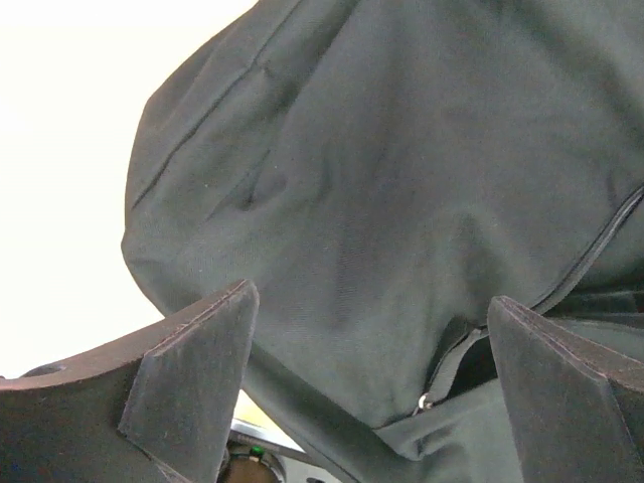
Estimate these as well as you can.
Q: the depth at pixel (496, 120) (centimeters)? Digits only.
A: 19.9
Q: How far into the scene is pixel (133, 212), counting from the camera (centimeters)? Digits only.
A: 24.5
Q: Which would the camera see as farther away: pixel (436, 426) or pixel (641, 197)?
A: pixel (436, 426)
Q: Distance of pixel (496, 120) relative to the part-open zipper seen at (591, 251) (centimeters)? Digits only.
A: 7.6
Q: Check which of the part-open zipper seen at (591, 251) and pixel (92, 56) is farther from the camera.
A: pixel (92, 56)
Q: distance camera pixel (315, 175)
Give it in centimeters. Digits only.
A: 21.9
